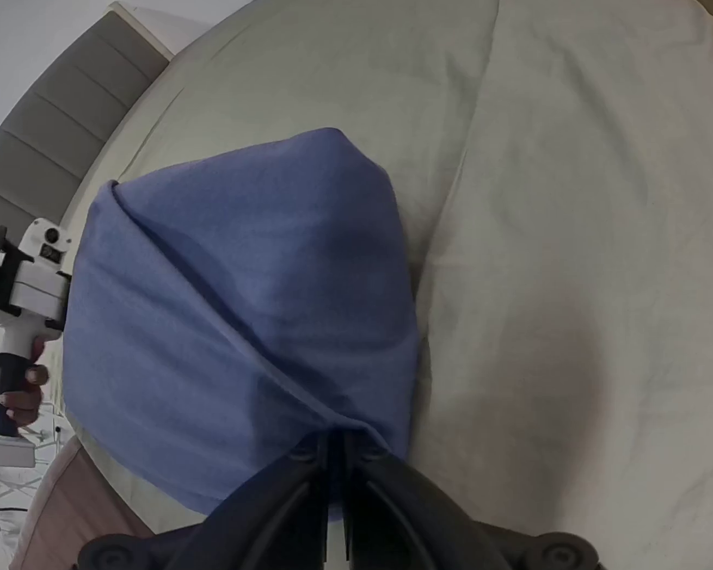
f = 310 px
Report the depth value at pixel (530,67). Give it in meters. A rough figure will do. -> I'd estimate 0.14 m.
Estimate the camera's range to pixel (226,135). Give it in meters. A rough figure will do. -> About 0.24 m.
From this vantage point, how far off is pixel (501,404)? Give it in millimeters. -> It's about 95 mm away.
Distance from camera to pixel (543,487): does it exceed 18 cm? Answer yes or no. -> No.
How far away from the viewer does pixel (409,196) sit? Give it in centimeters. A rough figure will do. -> Maybe 14 cm.
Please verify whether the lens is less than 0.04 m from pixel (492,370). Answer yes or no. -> No.
